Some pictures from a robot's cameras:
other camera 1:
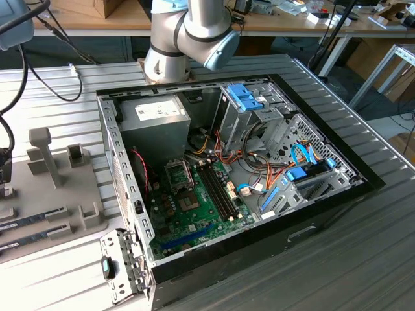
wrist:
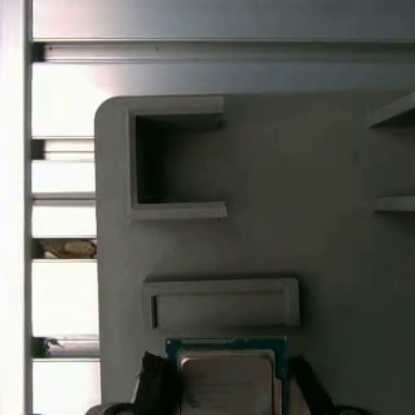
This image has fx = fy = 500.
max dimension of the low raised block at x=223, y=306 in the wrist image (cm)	5.6
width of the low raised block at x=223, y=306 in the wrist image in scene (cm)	1.9
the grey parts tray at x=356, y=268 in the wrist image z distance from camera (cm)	19.3
